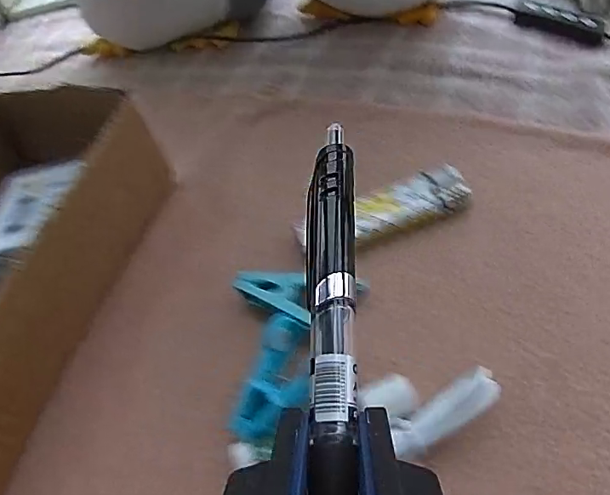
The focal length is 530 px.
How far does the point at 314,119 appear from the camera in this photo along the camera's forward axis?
305 millimetres

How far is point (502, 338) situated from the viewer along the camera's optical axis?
0.202m

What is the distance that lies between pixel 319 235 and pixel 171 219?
15.9 centimetres

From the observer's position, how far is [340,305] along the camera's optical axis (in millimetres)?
133

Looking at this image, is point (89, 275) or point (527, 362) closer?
point (527, 362)

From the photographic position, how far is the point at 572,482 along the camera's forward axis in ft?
0.530

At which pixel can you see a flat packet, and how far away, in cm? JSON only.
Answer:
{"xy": [415, 200], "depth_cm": 24.1}

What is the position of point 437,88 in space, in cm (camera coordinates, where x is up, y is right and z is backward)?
(9.8, 7.9, -30.3)

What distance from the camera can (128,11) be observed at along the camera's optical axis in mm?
371

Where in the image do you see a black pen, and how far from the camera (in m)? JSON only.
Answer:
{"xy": [334, 345], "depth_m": 0.126}

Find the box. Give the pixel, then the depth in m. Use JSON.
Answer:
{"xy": [58, 310], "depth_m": 0.227}

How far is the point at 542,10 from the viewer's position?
32.3 cm

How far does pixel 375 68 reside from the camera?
32.8 centimetres

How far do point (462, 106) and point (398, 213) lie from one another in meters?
0.096

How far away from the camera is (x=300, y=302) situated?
0.226 m

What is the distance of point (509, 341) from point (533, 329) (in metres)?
0.012

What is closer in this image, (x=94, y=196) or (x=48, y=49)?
(x=94, y=196)

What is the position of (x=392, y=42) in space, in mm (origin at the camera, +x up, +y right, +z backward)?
(144, 59, -344)

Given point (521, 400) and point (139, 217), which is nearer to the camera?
point (521, 400)

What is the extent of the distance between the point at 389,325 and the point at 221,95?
209 mm
